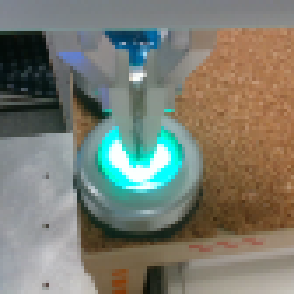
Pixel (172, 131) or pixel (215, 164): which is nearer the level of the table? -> pixel (215, 164)
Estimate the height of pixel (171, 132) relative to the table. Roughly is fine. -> 4 centimetres
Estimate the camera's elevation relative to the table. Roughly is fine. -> 19 centimetres
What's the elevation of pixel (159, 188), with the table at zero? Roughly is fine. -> 3 centimetres
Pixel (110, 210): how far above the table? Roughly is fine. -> 3 centimetres
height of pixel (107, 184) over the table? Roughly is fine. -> 3 centimetres
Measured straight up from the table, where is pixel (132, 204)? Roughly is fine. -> 3 centimetres
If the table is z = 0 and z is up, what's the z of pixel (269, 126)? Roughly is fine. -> 0 centimetres
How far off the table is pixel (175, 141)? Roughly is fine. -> 4 centimetres
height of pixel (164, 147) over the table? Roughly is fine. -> 4 centimetres
